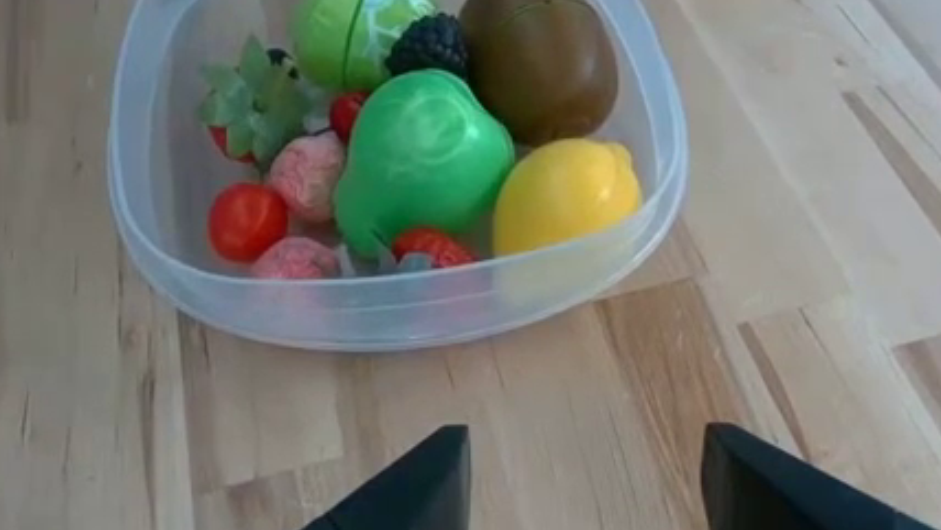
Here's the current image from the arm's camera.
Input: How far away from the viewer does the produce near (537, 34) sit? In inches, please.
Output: The camera is 9.0 inches from the produce near (537, 34).
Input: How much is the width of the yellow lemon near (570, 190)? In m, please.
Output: I'd put it at 0.029 meters.
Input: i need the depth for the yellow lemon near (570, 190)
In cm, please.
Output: Around 20.6 centimeters.
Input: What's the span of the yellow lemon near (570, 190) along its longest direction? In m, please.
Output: Roughly 0.044 meters.
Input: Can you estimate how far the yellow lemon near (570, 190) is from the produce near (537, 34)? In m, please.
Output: Straight line: 0.059 meters.
